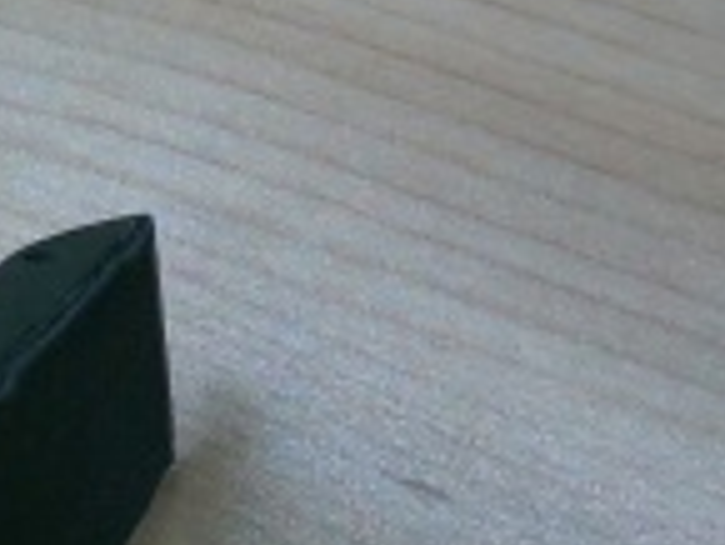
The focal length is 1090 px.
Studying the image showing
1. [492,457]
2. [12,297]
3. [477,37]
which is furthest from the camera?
[477,37]

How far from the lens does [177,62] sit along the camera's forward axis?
0.131m

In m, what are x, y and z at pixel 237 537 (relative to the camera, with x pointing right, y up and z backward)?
(-0.011, -0.025, -0.107)

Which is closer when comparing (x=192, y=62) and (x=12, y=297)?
(x=12, y=297)

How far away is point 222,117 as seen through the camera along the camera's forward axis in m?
0.127

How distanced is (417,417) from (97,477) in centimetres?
3.8

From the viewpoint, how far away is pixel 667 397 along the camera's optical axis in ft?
0.349

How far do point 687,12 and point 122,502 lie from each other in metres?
0.085

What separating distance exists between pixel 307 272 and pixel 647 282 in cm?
3.6

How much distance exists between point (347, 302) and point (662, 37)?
4.9cm

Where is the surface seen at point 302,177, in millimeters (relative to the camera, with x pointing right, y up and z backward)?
(-6, 11, -123)

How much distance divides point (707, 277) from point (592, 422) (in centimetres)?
2.0

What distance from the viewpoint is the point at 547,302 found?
0.112 metres

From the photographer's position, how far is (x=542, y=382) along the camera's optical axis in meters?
0.109

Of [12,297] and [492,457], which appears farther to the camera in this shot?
[492,457]

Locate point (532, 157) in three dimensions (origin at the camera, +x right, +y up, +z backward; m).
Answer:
(0.019, 0.013, -0.120)

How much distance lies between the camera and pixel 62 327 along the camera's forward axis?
2.93 inches

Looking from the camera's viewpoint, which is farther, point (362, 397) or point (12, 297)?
point (362, 397)

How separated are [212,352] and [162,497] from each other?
0.049ft

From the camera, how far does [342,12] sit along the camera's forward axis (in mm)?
132

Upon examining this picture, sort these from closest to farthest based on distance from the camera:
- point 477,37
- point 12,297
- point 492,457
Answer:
1. point 12,297
2. point 492,457
3. point 477,37

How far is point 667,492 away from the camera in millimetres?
103

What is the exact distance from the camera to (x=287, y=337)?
11.5 centimetres
